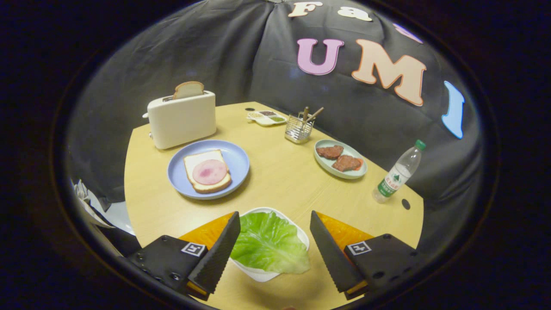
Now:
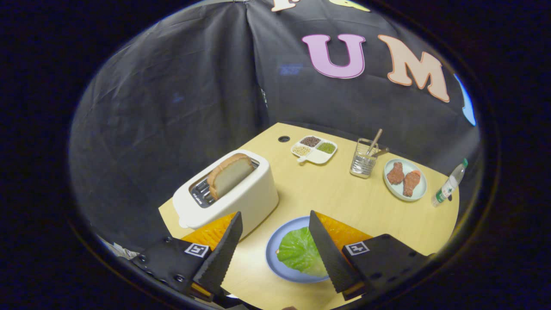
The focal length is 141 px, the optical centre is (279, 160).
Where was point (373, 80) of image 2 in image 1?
[340, 78]
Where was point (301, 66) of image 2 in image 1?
[288, 61]
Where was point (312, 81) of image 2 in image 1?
[292, 73]
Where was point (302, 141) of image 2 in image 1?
[261, 111]
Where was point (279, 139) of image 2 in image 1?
[245, 109]
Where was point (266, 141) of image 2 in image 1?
[235, 108]
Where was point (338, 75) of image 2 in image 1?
[312, 72]
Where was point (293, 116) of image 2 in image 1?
[268, 99]
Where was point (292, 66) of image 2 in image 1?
[281, 61]
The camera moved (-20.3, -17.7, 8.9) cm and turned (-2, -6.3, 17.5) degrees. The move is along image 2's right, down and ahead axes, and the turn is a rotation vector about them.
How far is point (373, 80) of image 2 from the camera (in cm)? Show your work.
In image 1: (340, 78)
Lens distortion: too large to triangulate
Depth by eye ≈ 39.9 cm
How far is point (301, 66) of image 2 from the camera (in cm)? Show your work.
In image 1: (288, 61)
Lens distortion: too large to triangulate
Depth by eye ≈ 53.8 cm
